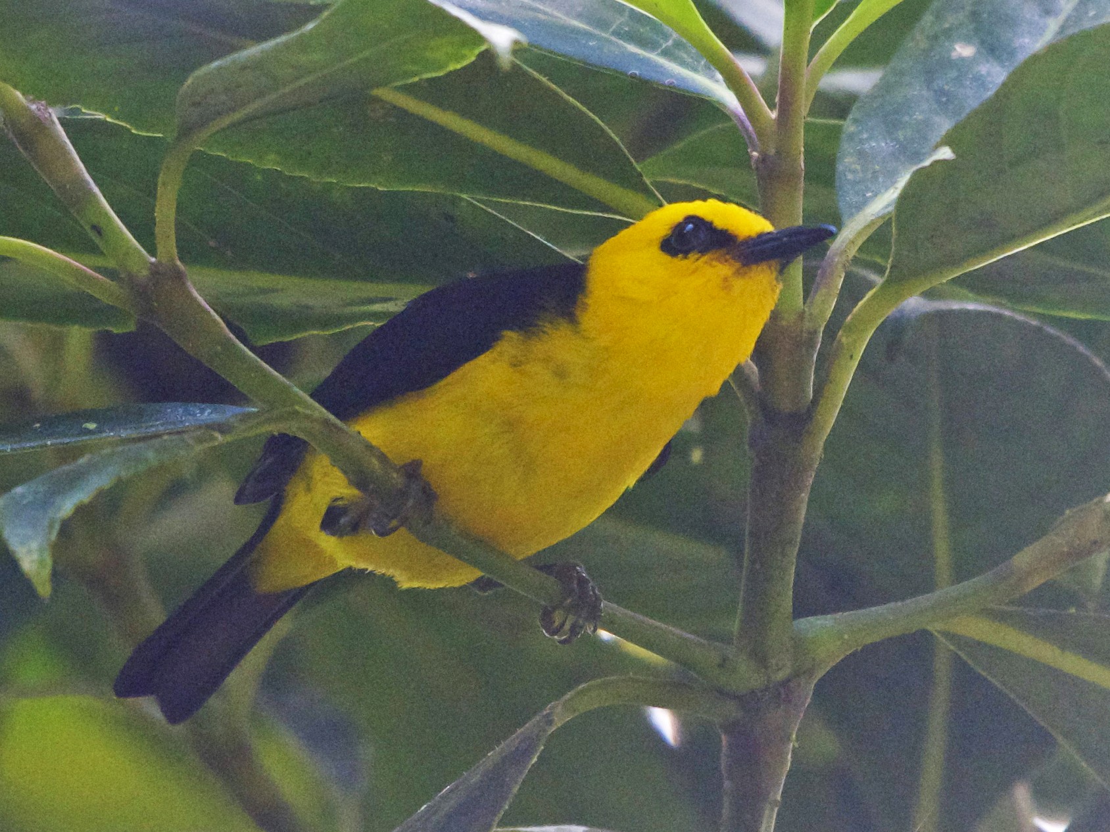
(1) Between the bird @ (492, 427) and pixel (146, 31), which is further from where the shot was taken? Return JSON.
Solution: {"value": "bird @ (492, 427)"}
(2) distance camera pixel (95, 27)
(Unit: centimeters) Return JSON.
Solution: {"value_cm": 25.3}
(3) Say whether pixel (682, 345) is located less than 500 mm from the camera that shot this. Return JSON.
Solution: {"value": true}
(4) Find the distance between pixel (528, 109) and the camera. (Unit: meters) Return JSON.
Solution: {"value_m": 0.275}
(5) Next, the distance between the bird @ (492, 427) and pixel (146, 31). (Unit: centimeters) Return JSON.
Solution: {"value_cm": 8.2}
